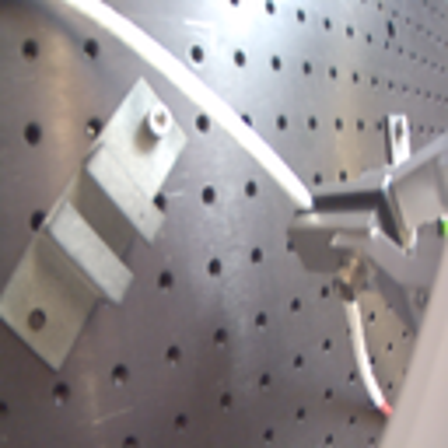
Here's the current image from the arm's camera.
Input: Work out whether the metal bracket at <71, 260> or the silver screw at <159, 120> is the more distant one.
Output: silver screw
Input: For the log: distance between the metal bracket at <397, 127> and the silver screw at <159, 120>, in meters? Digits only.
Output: 0.196
